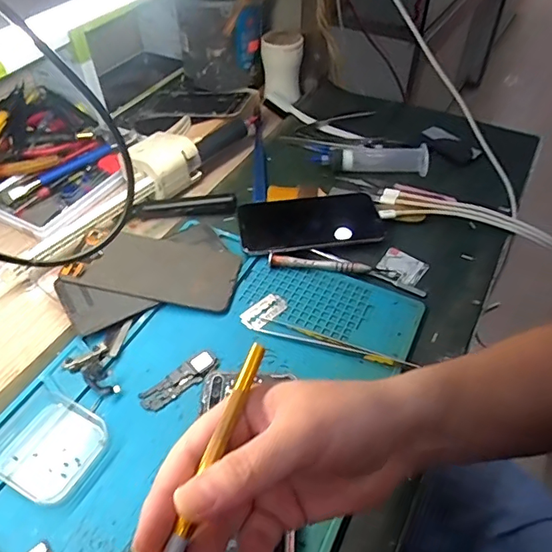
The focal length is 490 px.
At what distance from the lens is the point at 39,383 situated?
0.37 meters

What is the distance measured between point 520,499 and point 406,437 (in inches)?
15.45

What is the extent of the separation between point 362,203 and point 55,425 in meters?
0.34

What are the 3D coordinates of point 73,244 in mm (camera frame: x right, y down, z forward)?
(-189, -30, 456)

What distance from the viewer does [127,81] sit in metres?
0.73

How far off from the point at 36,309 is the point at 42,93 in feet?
1.04

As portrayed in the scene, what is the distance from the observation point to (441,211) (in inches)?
19.48

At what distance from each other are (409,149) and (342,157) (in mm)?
75

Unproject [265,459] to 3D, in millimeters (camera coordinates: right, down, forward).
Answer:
(-4, 78, 207)

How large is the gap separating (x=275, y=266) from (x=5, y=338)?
0.774 ft

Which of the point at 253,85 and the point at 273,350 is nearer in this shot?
the point at 273,350

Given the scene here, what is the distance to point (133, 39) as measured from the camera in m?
0.74

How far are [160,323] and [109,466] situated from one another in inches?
4.72

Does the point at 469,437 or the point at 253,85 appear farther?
the point at 253,85

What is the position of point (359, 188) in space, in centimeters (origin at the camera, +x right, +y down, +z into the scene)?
(9.1, -9.6, 53.3)

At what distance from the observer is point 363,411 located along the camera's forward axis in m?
0.23

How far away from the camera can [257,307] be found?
424mm

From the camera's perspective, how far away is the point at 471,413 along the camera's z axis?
0.27 m

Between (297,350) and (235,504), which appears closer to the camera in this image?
(235,504)

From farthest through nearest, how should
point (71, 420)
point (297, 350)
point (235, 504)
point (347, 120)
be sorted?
point (347, 120) → point (297, 350) → point (71, 420) → point (235, 504)

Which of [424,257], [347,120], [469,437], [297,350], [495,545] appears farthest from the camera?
[347,120]

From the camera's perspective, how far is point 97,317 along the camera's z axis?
407 millimetres

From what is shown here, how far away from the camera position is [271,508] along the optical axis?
9.72 inches
